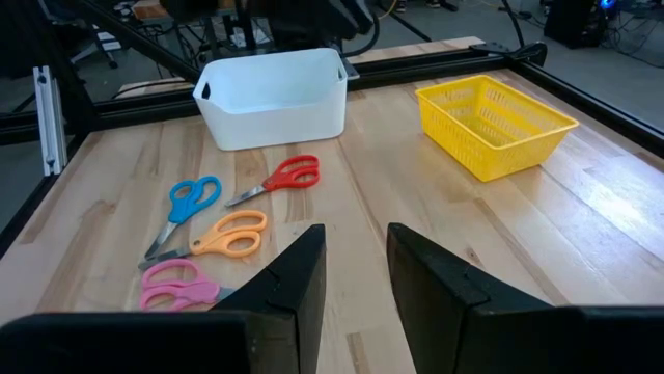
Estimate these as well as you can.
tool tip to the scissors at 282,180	30 centimetres
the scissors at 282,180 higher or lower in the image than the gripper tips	higher
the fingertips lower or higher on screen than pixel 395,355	higher
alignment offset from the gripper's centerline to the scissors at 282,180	left 7 centimetres / down 8 centimetres
